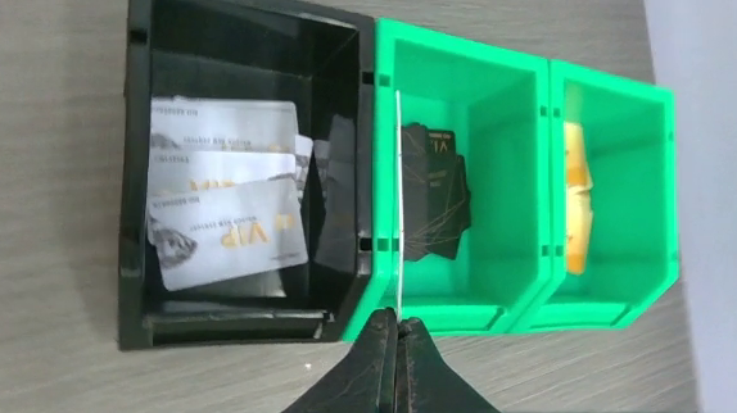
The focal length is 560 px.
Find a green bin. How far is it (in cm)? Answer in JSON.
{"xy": [624, 109], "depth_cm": 41.9}
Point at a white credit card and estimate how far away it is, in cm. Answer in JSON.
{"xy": [227, 234], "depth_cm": 32.9}
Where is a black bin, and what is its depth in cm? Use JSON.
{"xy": [227, 41], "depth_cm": 30.5}
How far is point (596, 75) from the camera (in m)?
0.376
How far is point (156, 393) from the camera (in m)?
0.313
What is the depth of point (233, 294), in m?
0.332
